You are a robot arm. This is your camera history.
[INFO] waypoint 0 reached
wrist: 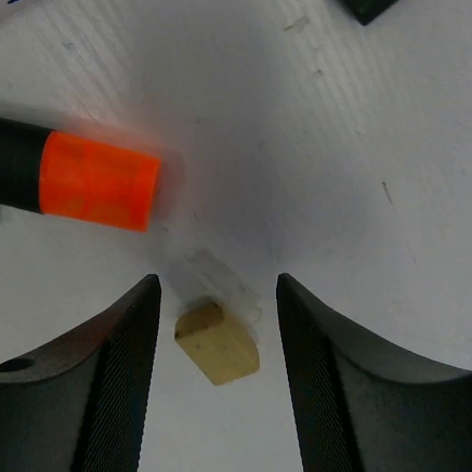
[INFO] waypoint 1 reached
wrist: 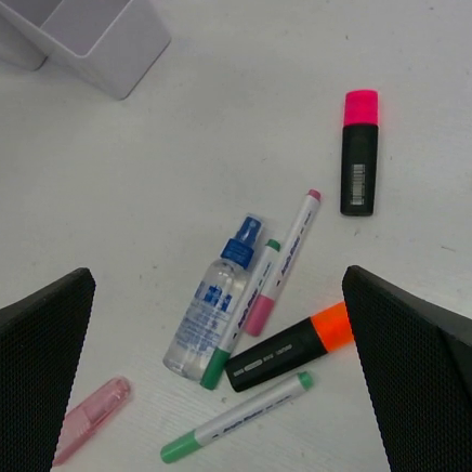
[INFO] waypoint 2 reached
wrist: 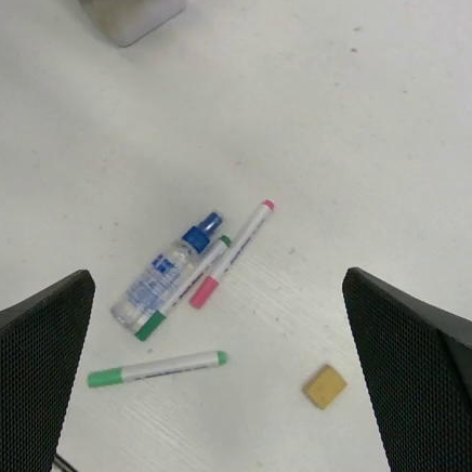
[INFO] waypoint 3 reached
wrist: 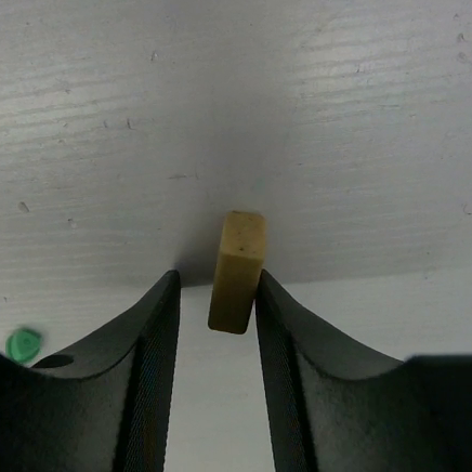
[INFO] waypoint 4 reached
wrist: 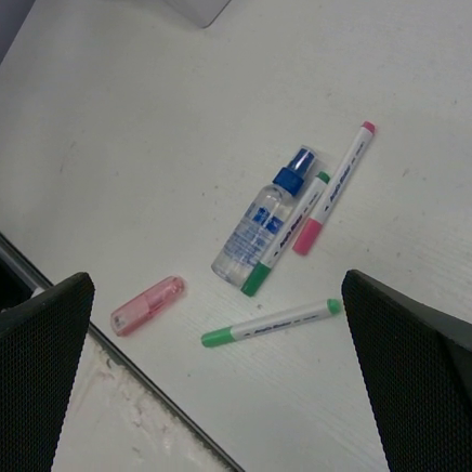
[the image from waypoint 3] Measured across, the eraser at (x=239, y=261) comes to 13 millimetres.
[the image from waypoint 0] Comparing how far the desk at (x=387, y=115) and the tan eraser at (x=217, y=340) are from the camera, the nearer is the desk.
